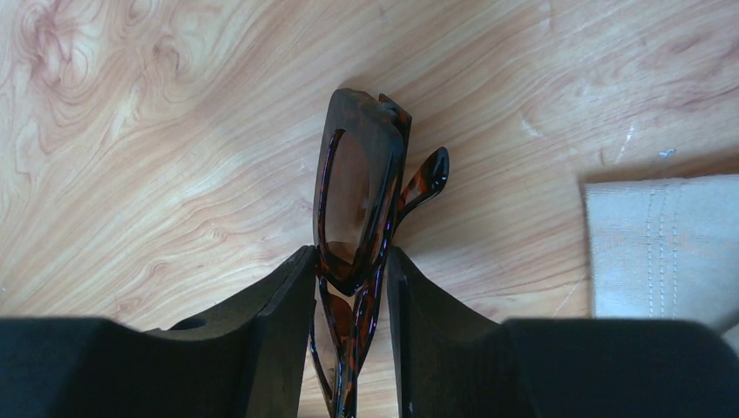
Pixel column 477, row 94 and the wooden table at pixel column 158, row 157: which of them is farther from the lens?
The wooden table at pixel column 158, row 157

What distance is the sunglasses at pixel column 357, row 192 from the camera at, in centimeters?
12.5 centimeters

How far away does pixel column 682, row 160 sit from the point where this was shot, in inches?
4.1 inches

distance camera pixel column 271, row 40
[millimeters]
123 millimeters

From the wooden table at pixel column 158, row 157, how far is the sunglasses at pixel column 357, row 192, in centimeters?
9.9 centimeters

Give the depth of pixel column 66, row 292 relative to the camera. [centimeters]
25.6 centimeters

